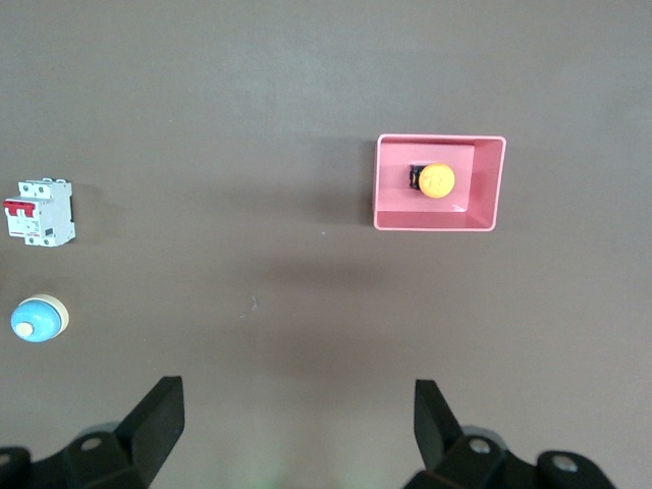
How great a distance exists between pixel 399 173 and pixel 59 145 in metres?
0.434

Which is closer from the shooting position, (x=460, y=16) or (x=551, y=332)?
(x=460, y=16)

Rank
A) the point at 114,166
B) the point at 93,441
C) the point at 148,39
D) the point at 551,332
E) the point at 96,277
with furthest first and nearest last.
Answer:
the point at 551,332, the point at 96,277, the point at 114,166, the point at 148,39, the point at 93,441

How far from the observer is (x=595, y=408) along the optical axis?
62.2 cm

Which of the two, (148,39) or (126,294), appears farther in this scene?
(126,294)

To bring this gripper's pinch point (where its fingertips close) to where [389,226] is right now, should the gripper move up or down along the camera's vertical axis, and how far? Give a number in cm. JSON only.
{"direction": "up", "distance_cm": 8.3}

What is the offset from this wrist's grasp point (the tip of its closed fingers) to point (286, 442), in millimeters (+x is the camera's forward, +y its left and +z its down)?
(459, 56, 253)

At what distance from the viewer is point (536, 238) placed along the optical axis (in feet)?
1.783

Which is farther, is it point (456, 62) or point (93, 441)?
point (456, 62)

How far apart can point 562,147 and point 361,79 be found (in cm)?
27.8

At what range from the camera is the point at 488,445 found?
0.339 feet

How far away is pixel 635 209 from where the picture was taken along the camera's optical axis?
0.536 metres

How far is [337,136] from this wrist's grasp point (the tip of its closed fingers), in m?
0.391

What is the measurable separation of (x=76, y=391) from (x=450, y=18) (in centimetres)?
72.9

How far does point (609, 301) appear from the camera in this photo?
1.876 feet

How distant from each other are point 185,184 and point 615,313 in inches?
25.18

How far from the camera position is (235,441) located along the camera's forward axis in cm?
62.0

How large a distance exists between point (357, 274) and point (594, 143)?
356mm

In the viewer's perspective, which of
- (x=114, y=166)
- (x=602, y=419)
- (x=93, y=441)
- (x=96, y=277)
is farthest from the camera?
(x=602, y=419)

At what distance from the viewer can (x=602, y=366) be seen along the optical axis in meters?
0.601

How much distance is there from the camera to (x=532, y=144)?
50.9cm

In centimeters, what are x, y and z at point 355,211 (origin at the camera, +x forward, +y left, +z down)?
(52.6, -3.5, -4.6)

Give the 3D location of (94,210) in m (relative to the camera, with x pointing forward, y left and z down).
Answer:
(0.515, 0.309, -0.047)

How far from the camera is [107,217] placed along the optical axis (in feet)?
1.700

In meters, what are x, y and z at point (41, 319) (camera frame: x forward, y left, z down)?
(0.520, 0.383, 0.098)

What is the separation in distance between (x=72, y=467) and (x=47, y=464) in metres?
0.016

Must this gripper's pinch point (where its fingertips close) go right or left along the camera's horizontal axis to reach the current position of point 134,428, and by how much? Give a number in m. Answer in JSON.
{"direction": "left", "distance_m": 0.046}
